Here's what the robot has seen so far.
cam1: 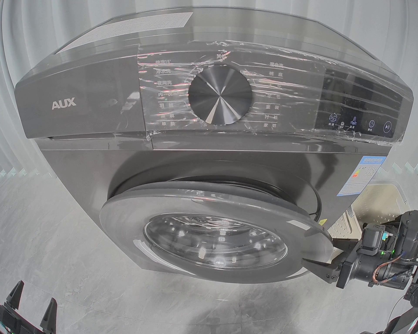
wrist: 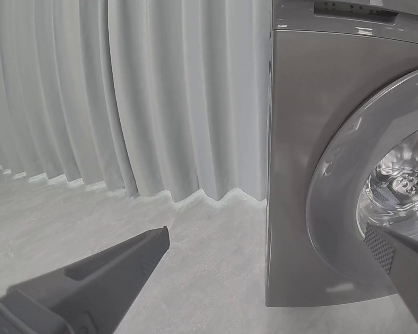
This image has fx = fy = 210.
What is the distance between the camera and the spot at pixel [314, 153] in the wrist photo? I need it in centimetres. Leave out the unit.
29.1
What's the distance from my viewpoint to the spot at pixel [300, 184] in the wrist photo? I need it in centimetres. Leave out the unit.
32.4
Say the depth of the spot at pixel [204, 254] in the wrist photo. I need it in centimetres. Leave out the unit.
79.9
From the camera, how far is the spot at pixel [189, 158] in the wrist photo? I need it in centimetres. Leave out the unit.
100.9
